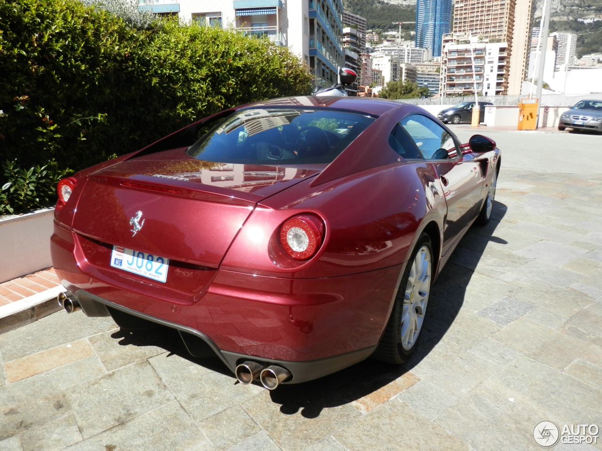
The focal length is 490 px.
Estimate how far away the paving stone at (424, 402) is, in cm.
243.9
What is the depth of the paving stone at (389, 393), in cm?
248.8
